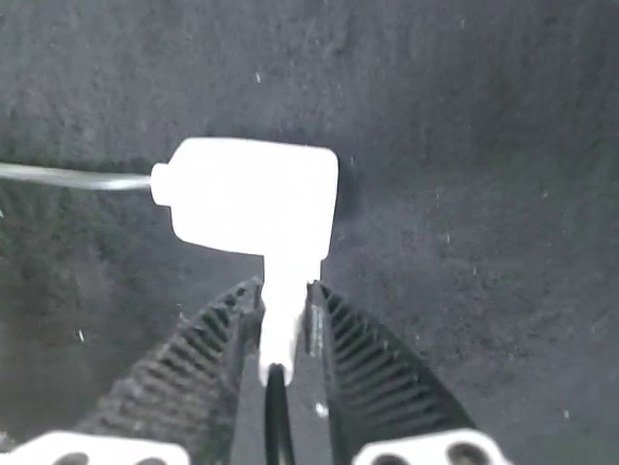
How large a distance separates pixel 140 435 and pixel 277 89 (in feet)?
0.325

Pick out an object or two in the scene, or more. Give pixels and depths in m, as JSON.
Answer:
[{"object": "white two-prong plug", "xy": [285, 327], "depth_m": 0.118}, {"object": "white outlet socket", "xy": [254, 190], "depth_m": 0.137}]

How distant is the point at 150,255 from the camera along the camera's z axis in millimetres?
176

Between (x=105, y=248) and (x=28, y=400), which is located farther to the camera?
(x=28, y=400)

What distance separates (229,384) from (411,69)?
0.097m

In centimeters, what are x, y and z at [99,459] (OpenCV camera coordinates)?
(-3.0, 3.3, 7.1)

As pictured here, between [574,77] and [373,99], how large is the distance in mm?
56

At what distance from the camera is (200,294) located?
18.5 centimetres

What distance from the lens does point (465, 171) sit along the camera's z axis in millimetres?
152

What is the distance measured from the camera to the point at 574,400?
205 millimetres

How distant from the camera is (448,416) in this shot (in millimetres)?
84

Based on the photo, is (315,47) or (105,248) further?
(105,248)

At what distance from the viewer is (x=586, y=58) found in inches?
5.23

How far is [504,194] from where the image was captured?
15.6cm

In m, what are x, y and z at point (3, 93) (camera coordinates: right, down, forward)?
(-0.091, -0.042, 0.146)

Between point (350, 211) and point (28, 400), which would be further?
point (28, 400)

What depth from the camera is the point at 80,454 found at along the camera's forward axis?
71 mm

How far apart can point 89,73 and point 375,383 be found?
118 mm
